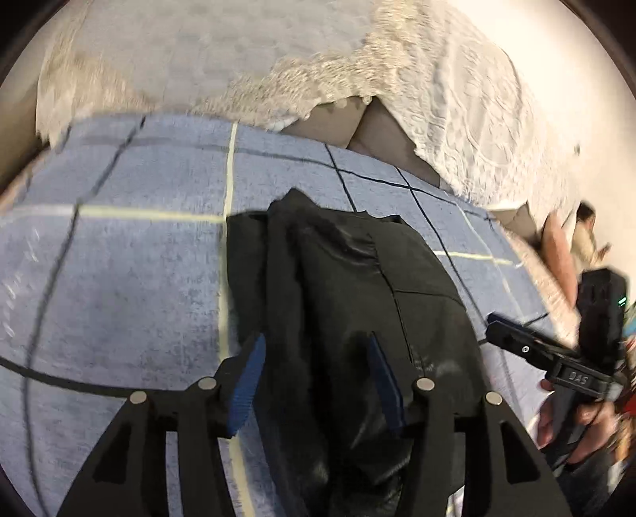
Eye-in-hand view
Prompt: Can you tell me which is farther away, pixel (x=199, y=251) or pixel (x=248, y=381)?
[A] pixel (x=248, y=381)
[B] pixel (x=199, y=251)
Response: [B]

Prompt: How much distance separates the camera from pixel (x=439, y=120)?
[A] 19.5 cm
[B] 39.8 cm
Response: [B]

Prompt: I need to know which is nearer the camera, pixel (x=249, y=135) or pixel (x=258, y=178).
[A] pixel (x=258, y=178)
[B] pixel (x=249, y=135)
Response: [A]

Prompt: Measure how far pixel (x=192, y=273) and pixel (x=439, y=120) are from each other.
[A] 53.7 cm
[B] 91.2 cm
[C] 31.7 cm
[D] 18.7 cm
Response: [A]

